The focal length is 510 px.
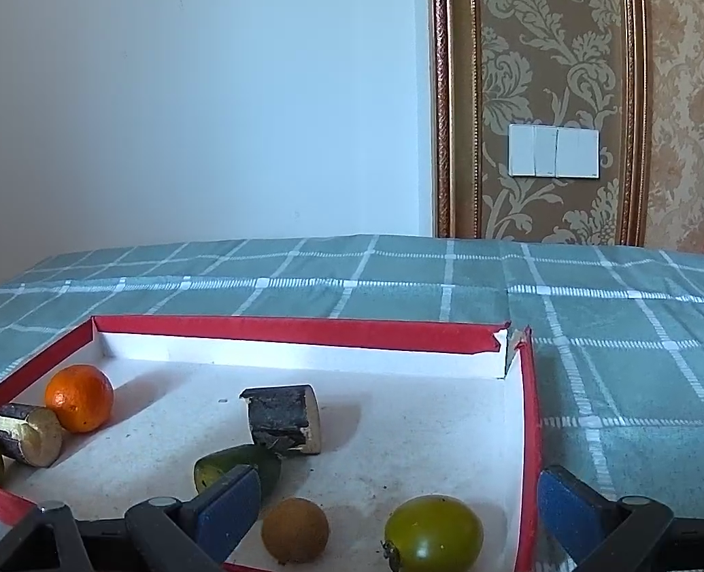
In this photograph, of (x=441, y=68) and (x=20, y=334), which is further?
(x=441, y=68)

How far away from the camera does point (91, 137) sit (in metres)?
0.839

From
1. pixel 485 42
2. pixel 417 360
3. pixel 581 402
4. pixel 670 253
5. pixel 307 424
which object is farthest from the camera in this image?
pixel 485 42

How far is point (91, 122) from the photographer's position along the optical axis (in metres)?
0.829

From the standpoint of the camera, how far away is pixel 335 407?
285 mm

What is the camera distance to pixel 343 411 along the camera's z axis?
0.282 m

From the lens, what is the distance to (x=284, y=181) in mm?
888

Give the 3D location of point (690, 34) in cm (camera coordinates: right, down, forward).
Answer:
(67.4, -55.5, 79.2)

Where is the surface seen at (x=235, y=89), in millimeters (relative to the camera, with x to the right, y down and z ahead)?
(-208, -347, 832)

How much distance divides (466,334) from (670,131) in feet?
2.856

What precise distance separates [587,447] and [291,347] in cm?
19.2

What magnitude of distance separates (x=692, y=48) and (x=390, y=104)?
65.5 cm

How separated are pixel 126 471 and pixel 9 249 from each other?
89.7 cm

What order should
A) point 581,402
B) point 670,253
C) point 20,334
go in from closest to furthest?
point 581,402 → point 20,334 → point 670,253

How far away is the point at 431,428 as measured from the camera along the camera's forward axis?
0.855ft

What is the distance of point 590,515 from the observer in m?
0.090

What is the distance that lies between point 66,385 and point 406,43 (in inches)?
30.84

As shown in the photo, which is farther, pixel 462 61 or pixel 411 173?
pixel 411 173

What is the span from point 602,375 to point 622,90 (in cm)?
71.4

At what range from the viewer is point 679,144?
34.14 inches

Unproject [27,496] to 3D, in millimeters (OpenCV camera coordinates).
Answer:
(-180, 106, 217)

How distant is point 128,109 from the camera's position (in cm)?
82.8
